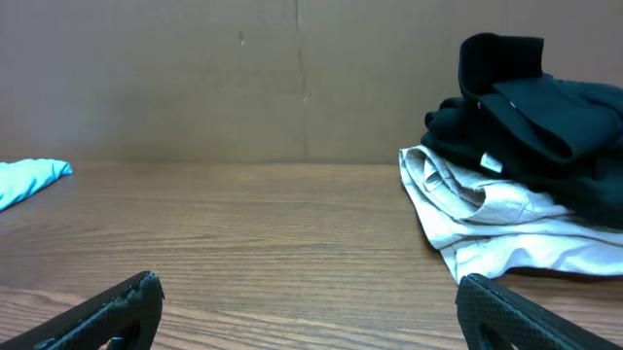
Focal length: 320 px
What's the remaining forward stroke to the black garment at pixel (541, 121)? Around 9.0 inches
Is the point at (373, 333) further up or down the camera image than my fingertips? Down
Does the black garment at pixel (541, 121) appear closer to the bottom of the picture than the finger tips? No
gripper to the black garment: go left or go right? Right
